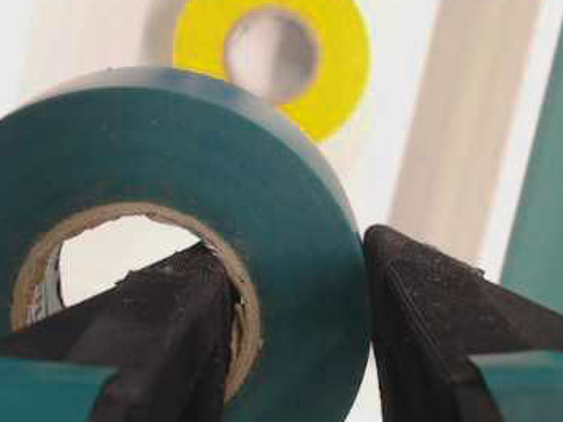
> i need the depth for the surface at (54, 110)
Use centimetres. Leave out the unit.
13.9
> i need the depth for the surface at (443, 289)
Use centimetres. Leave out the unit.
13.0
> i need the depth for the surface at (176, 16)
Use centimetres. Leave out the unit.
40.9
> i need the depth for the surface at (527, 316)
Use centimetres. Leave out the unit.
11.6
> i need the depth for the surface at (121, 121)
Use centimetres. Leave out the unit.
14.0
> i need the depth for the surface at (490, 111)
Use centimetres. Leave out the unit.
38.1
